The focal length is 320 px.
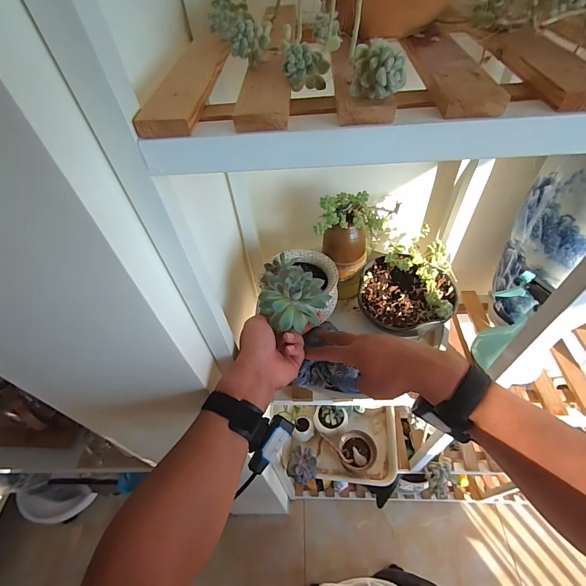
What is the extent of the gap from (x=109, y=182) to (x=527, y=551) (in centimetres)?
179.5

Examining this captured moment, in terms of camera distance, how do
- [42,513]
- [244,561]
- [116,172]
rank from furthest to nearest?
[42,513], [244,561], [116,172]

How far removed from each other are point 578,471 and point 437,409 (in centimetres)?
12.5

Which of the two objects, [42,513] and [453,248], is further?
[42,513]

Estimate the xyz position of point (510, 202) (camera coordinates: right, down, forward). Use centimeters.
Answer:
(44.4, -18.4, 66.0)

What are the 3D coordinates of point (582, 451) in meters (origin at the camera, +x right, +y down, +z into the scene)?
(0.266, 0.146, 0.297)

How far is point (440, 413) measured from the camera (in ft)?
1.22

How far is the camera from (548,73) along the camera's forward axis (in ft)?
0.66

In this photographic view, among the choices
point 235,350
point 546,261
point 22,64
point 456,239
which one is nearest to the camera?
point 22,64

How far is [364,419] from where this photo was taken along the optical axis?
102.2 cm

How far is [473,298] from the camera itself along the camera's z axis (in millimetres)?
771

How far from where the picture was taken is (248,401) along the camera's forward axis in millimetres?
387

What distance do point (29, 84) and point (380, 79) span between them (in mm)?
183

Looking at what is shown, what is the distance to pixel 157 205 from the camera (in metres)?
0.25

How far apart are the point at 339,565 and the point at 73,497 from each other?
1.23m

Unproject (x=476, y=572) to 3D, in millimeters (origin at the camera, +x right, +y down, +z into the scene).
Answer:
(698, 1062, 1226)

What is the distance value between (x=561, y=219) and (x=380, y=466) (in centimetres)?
79.2

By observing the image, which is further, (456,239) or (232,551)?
(232,551)

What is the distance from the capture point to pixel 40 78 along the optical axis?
169 millimetres

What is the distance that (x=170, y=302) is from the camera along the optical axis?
12.41 inches

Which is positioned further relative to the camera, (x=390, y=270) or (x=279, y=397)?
(x=390, y=270)

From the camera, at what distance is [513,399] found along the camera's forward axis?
0.34 meters

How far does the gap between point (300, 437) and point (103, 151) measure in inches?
36.40
